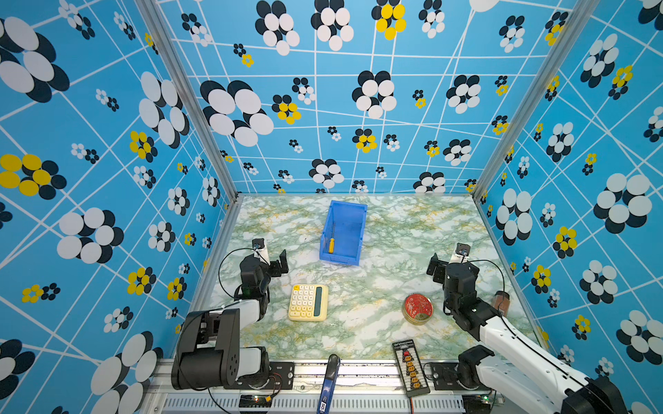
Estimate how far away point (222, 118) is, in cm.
96.4
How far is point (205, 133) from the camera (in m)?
0.98
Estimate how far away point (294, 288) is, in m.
0.91
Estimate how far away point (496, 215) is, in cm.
111.2
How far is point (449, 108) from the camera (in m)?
0.93
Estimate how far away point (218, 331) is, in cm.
45.6
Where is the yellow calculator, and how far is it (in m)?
(310, 302), 0.873 m
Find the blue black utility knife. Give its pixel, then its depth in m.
(334, 361), 0.732 m
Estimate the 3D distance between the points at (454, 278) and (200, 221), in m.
0.92
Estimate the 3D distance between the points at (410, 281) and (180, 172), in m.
0.91
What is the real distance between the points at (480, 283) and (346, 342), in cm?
53.5
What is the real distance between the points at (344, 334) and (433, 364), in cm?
28.2
